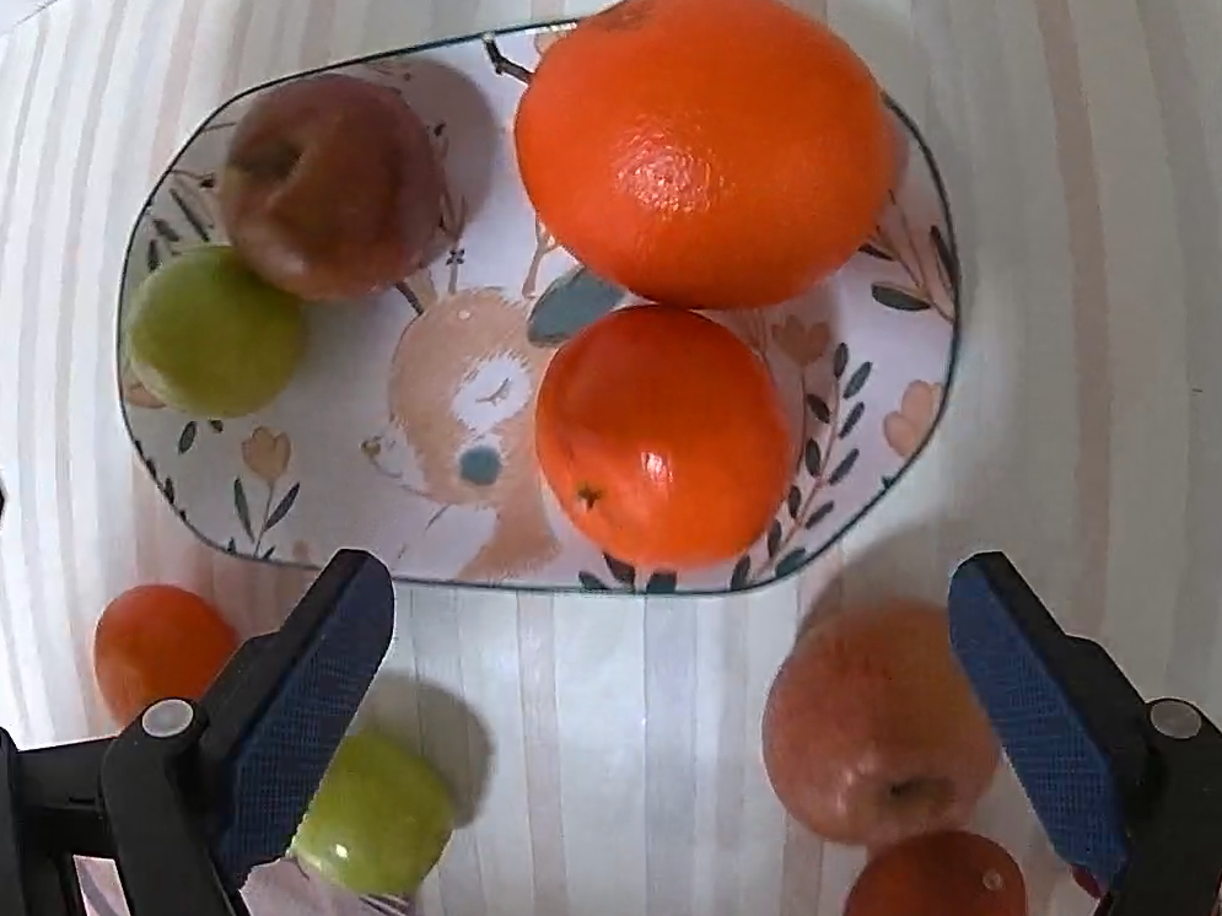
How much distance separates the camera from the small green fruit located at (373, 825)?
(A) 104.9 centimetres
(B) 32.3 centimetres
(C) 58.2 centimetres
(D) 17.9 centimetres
(D)
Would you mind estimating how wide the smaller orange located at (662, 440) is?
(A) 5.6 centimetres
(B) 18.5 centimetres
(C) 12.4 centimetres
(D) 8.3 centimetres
(A)
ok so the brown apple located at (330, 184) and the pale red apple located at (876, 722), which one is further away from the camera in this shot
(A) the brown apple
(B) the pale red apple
(A)
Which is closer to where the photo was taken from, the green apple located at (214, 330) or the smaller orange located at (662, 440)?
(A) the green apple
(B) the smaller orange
(B)
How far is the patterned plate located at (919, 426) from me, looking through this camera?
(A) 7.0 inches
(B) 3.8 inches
(A)
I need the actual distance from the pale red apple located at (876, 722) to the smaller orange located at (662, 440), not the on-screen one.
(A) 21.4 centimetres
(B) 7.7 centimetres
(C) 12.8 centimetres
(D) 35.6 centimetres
(B)
